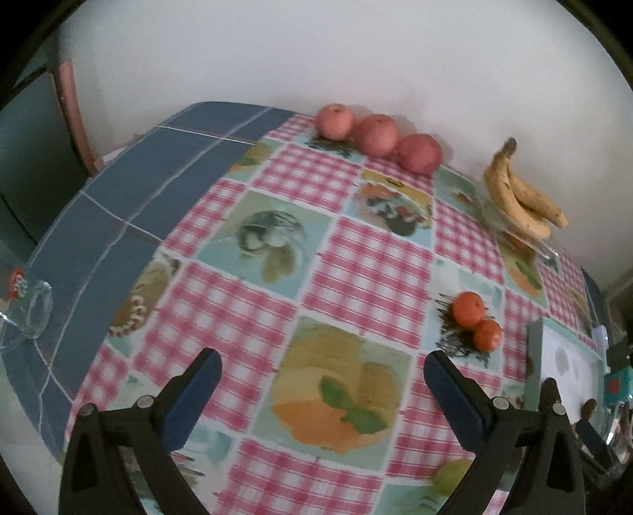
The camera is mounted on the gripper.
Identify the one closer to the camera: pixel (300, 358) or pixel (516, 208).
pixel (300, 358)
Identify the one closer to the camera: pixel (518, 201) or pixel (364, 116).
pixel (518, 201)
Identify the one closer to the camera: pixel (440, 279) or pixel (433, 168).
pixel (440, 279)
